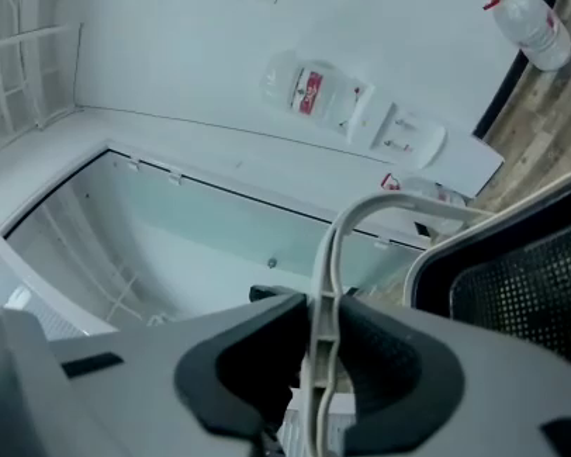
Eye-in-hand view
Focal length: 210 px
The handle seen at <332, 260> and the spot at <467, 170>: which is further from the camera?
Looks like the spot at <467, 170>.
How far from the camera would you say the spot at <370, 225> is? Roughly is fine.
117 centimeters, roughly.
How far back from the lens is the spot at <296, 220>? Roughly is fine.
About 124 centimeters.
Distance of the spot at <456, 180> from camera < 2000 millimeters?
yep
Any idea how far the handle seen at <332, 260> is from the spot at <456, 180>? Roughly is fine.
Just about 110 centimeters.
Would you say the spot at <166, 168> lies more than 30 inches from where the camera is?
yep
